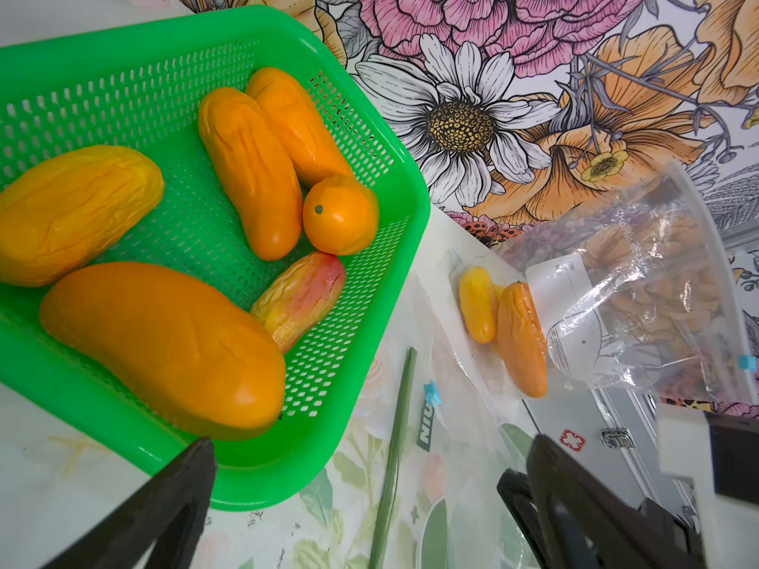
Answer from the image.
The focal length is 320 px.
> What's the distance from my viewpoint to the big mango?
about 190 millimetres
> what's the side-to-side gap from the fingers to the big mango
127 millimetres to the left
